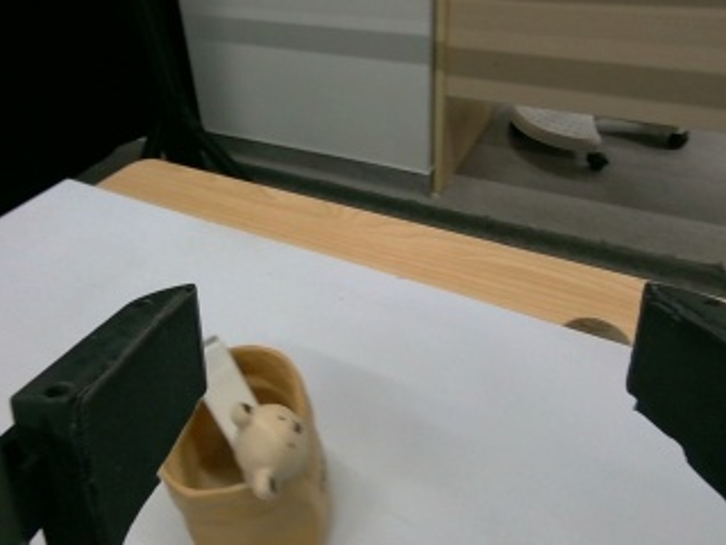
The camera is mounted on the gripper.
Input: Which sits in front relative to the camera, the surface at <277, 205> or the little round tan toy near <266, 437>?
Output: The little round tan toy near <266, 437> sits closer.
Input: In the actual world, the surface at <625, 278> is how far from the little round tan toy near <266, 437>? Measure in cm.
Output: My estimate is 33.5 cm.
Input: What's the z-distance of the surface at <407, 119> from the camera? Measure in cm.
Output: Roughly 143.7 cm.
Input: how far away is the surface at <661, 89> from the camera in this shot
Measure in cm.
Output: About 113.1 cm.
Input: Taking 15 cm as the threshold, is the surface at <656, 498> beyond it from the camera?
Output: Yes
